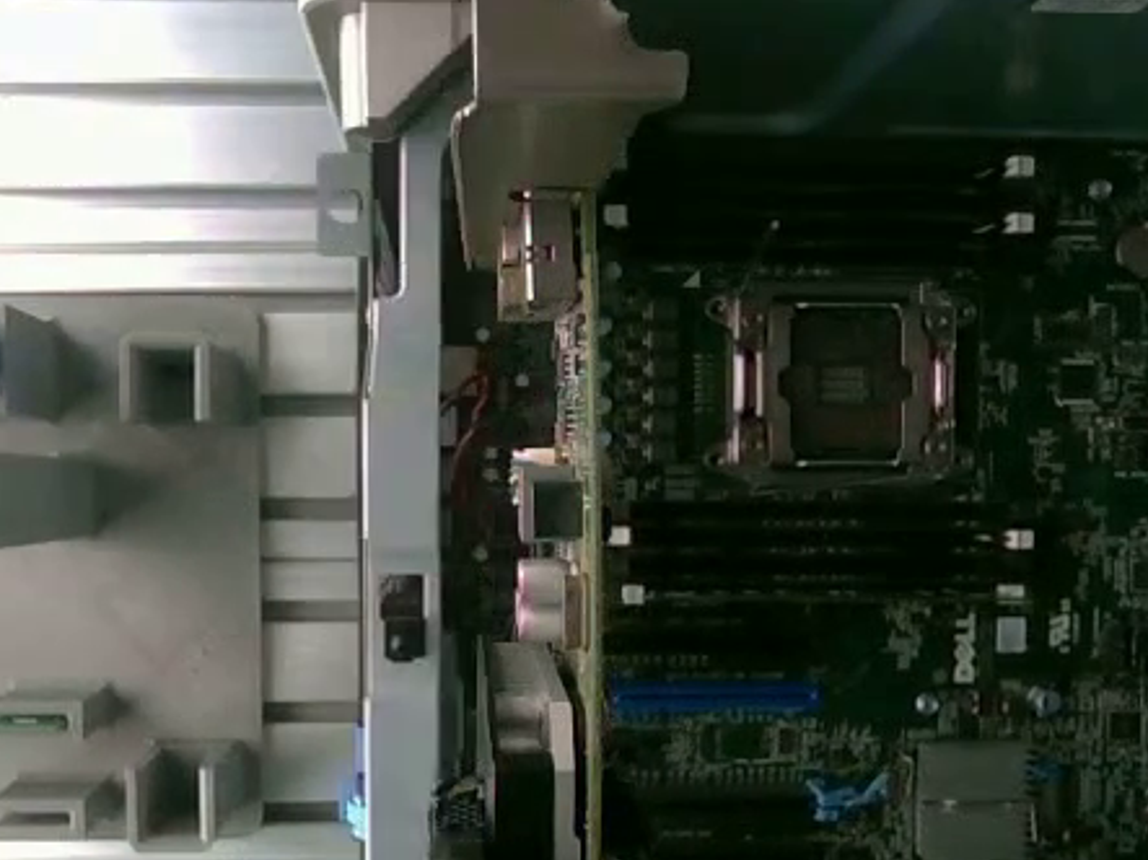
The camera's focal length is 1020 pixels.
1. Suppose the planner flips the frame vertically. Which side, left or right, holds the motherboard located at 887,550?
Right
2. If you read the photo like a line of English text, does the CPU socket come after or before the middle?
After
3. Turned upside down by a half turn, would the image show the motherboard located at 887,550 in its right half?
No
